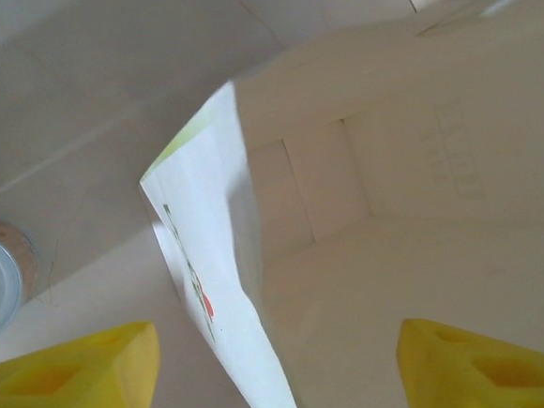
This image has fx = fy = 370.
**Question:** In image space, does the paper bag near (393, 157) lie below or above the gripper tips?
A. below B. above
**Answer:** B

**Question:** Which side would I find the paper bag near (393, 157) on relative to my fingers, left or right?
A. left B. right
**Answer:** B

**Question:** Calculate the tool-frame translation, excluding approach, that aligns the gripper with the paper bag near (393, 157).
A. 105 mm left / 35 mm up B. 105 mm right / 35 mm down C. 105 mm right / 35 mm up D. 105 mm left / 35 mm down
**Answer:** B

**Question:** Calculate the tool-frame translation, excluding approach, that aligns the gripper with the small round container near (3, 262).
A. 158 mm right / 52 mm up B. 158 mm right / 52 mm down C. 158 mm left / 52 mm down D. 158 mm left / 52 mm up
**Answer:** C

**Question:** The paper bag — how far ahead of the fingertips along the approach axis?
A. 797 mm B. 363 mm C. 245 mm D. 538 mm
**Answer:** C

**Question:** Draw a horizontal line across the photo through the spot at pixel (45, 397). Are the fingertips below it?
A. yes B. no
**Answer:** B

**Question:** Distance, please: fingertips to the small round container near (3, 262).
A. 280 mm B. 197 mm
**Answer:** B

